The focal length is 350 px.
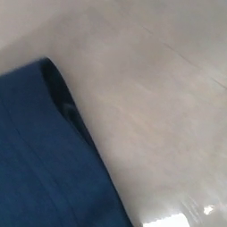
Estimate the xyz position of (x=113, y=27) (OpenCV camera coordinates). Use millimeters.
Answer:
(0, -33, 137)

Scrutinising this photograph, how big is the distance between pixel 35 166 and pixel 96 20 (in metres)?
0.066

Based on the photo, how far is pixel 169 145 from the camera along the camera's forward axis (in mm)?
148

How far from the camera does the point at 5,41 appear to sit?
13.9cm

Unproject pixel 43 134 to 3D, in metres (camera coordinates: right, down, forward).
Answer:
(-0.029, 0.009, 0.145)

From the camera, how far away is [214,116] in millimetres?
145

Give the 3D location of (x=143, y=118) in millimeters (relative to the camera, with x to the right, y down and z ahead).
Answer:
(12, 2, 145)

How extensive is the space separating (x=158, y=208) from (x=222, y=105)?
0.167 ft

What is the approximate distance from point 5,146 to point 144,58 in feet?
0.224

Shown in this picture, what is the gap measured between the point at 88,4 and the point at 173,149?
67 millimetres

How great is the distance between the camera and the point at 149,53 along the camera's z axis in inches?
5.48

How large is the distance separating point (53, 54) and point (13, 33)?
0.018 meters

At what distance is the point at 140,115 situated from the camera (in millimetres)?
145

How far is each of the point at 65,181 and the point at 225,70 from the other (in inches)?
3.05

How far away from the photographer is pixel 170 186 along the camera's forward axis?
0.499 ft

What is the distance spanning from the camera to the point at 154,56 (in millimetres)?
140

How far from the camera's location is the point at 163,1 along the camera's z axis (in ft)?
0.442

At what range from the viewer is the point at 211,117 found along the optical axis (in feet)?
0.475
